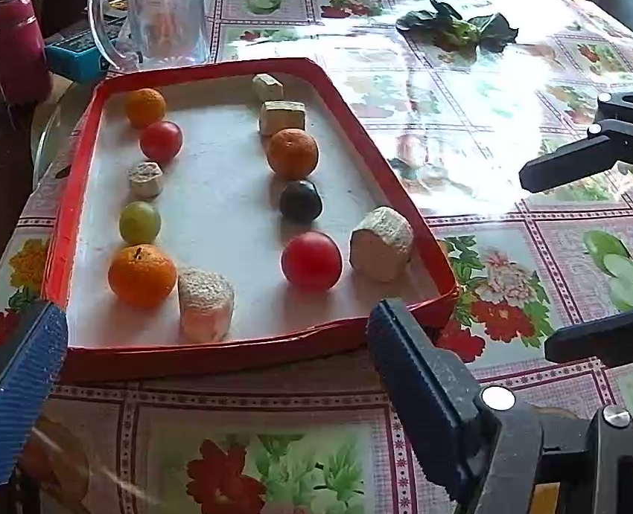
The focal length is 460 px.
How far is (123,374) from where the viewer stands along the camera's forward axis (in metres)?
0.19

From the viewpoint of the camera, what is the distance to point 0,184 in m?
0.34

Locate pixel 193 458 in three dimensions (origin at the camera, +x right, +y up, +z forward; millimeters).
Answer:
(-49, -92, 186)

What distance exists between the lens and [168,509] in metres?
0.18

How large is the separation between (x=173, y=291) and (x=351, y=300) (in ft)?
0.32

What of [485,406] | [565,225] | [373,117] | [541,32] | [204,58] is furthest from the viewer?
[541,32]

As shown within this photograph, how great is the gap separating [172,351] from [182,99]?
0.925ft

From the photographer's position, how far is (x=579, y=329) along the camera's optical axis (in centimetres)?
14.6

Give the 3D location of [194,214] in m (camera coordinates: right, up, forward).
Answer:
(-0.078, 0.027, 0.288)

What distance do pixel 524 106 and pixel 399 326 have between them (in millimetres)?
415

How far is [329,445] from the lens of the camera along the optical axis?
0.19 meters

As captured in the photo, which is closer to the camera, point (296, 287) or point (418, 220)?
point (296, 287)

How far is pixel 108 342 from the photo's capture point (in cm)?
21.3

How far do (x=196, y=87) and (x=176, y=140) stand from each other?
102 mm

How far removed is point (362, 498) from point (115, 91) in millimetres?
384

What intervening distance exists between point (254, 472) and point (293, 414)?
32 millimetres

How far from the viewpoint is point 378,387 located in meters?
0.21

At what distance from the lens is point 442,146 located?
1.198ft

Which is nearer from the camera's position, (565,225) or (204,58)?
(565,225)

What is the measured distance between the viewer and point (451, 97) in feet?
1.41

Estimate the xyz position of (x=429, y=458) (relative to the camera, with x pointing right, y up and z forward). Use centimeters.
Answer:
(2.4, -4.1, 8.5)

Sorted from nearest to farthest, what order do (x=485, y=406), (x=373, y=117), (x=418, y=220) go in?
(x=485, y=406) < (x=418, y=220) < (x=373, y=117)
